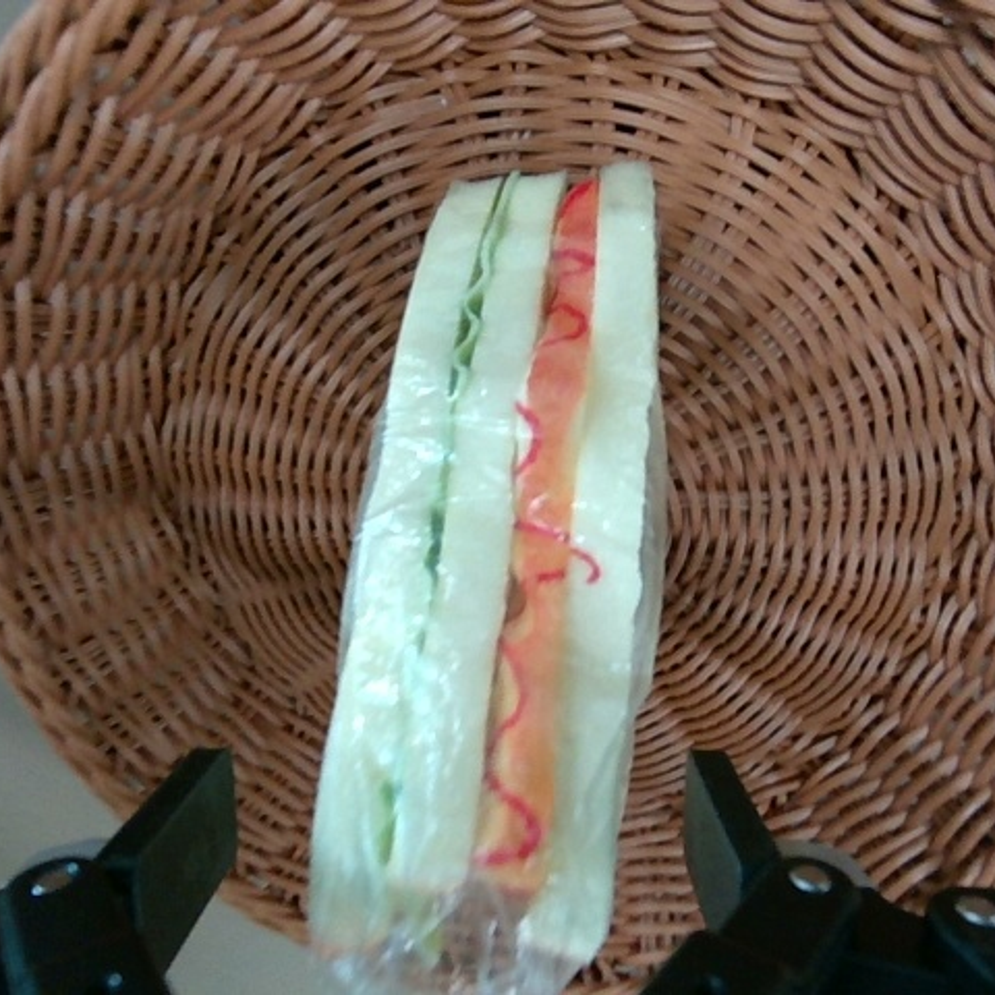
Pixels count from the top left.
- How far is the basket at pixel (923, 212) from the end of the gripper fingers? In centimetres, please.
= 15.6
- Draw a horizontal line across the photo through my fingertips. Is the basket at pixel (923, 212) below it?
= no
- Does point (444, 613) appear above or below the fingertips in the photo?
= above
